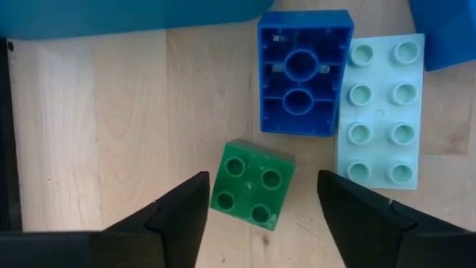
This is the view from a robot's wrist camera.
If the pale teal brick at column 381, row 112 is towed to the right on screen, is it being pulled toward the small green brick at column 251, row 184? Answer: no
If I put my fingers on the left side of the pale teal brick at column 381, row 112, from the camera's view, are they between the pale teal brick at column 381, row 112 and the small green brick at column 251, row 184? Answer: yes
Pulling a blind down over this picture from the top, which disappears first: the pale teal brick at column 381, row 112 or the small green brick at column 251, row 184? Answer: the pale teal brick
